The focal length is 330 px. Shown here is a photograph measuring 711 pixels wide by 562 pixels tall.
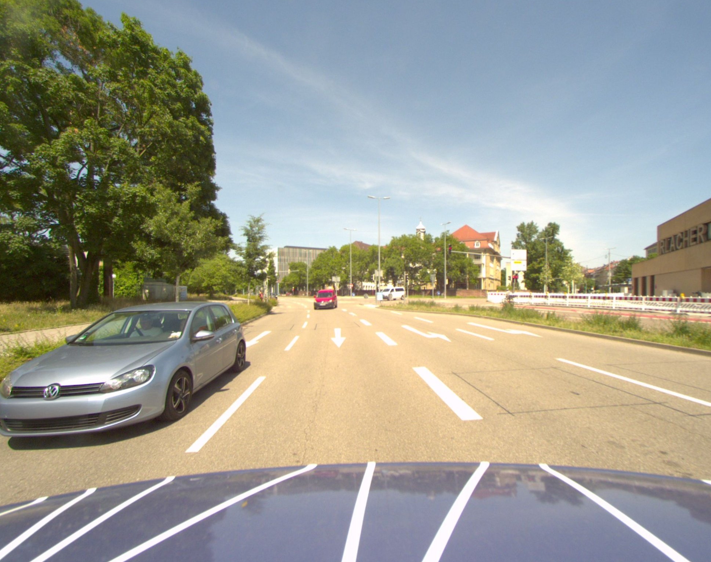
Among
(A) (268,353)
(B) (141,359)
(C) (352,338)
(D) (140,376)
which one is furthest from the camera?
(C) (352,338)

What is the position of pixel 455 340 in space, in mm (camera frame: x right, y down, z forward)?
(3355, 1975, 10900)

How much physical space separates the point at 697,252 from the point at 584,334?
73.9ft

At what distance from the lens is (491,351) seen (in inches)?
343

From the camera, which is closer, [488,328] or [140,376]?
[140,376]

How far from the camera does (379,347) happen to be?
32.8ft

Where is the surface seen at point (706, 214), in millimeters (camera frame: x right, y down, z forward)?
(24532, -4658, 22409)

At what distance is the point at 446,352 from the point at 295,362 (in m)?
3.93

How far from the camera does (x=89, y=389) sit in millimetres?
3634

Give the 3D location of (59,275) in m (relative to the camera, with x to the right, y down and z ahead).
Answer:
(-22.56, -0.35, 26.84)

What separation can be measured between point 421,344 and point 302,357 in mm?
3791

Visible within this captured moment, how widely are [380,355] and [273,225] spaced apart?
17.0m

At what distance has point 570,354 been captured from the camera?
800cm

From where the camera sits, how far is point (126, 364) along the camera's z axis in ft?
13.6

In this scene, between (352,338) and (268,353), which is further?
(352,338)

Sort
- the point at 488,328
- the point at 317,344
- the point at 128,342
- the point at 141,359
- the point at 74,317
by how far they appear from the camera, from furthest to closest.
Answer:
the point at 74,317 → the point at 488,328 → the point at 317,344 → the point at 128,342 → the point at 141,359

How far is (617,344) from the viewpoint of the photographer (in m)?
8.80

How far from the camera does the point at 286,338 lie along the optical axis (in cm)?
1279

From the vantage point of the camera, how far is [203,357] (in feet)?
16.9

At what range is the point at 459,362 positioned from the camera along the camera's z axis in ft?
24.8

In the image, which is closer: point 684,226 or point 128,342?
point 128,342

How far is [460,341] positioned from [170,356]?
8.53m

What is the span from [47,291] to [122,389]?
3033 cm
